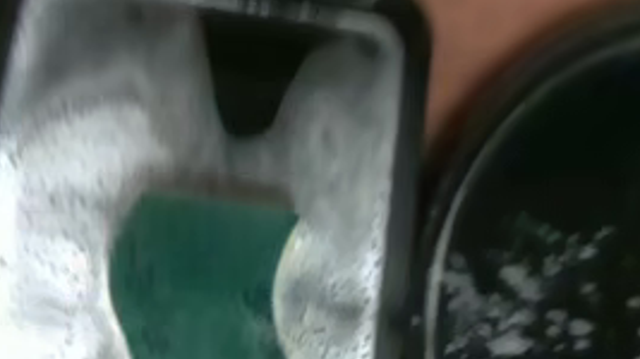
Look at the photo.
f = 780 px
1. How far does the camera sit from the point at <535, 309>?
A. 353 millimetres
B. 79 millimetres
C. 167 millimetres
A.
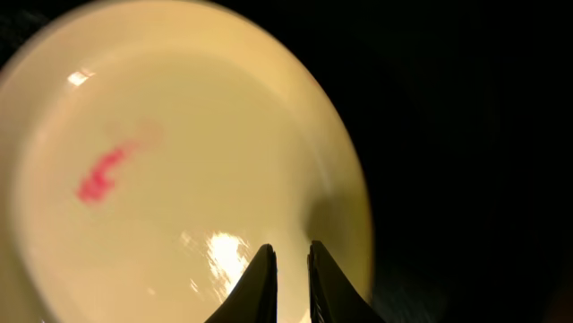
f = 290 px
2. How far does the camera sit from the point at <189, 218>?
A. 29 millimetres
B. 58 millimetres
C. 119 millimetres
C.
